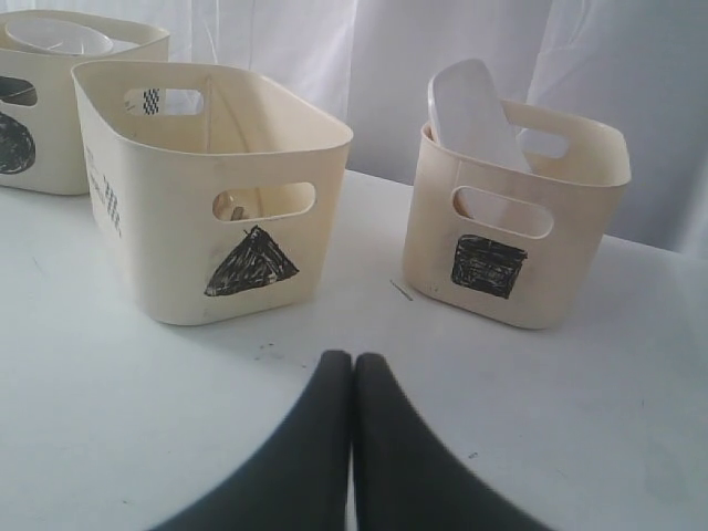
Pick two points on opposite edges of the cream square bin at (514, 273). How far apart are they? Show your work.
Physical span ≈ 15.7 cm
Edges: (414, 190), (602, 234)
Apparent span = √((602 − 414)² + (234 − 190)²) = 193 px
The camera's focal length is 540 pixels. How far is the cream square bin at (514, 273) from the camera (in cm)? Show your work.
Depth = focal length × physical span / apparent span = 540 × 15.7 / 193 = 43.9 cm
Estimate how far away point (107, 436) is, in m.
0.339
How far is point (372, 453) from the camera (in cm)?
7.9
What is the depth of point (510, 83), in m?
0.726
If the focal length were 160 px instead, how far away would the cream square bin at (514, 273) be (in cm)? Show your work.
Depth = focal length × physical span / apparent span = 160 × 15.7 / 193 = 13.0 cm
